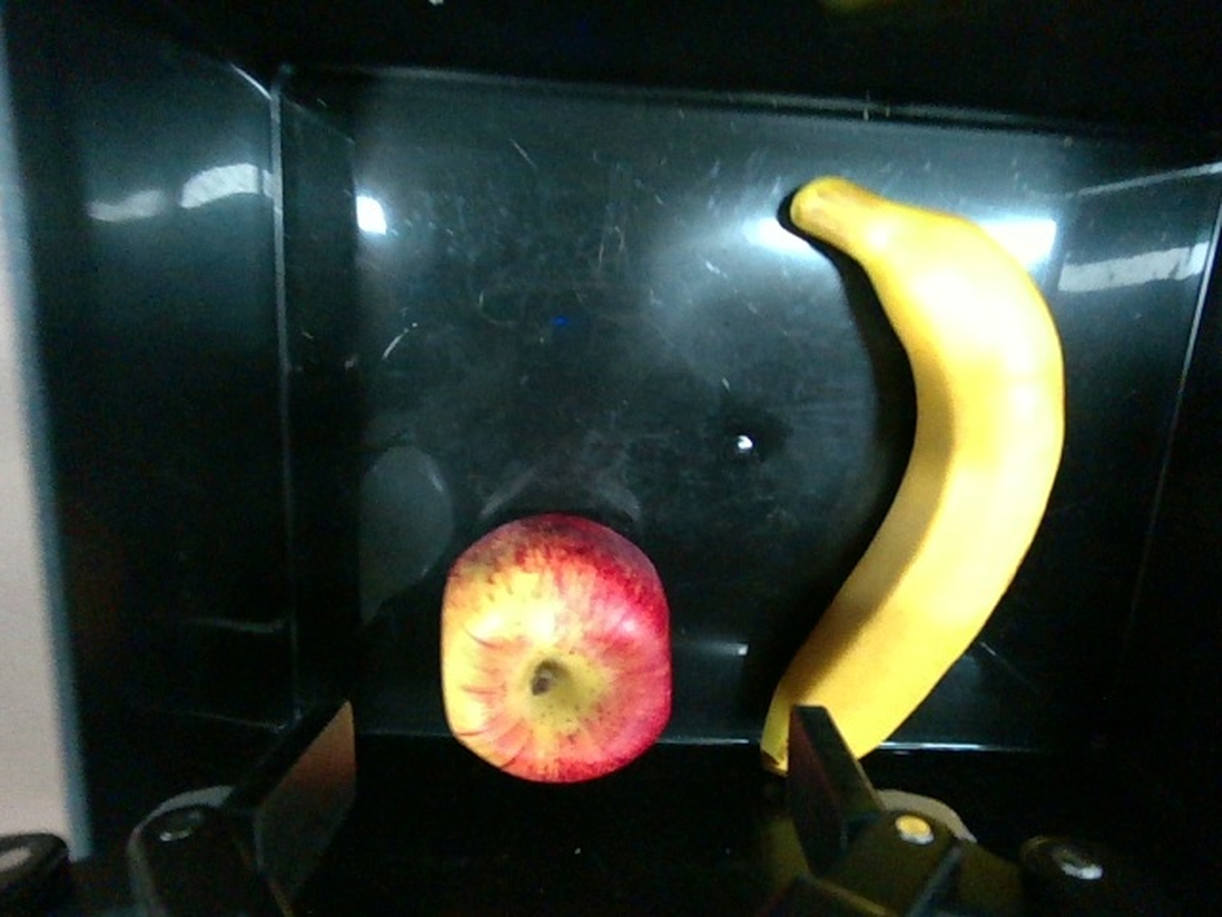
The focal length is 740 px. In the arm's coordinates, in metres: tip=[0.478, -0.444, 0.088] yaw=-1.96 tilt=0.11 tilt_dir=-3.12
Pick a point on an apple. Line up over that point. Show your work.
Apple: at (554, 644)
Spot straight below the gripper: (572, 687)
Offset right in the image ≈ -0.005 m
Offset up in the image ≈ 0.012 m
Image right, in the arm's axes = (cos(yaw), sin(yaw)) = (cos(-1.96), sin(-1.96)) = (-0.379, -0.925)
Image up, in the arm's axes = (-sin(yaw), cos(yaw)) = (0.925, -0.379)
Move = offset right · image right + offset up · image up = -0.005 · (-0.379, -0.925) + 0.012 · (0.925, -0.379) = (0.013, 0.000) m
Target = tip + move = (0.478, -0.444) + (0.013, 0.000) = (0.491, -0.444) m
Length of the move = √(0.013² + 0.000²) = 0.013 m
Lined up before moving (within 0.02 m)? 0.013 < 0.02, so yes
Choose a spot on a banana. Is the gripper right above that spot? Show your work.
Banana: at (948, 461)
Spot straight below the gripper: (572, 687)
Offset right in the image ≈ 0.111 m
Offset up in the image ≈ 0.051 m
Image right, in the arm's axes = (cos(yaw), sin(yaw)) = (cos(-1.96), sin(-1.96)) = (-0.379, -0.925)
Image up, in the arm's axes = (-sin(yaw), cos(yaw)) = (0.925, -0.379)
Move = offset right · image right + offset up · image up = 0.111 · (-0.379, -0.925) + 0.051 · (0.925, -0.379) = (0.005, -0.122) m
Target = tip + move = (0.478, -0.444) + (0.005, -0.122) = (0.483, -0.566) m
Length of the move = √(0.005² + (-0.122)²) = 0.122 m
Lined up (within 0.02 m)? 0.122 ≥ 0.02, so no
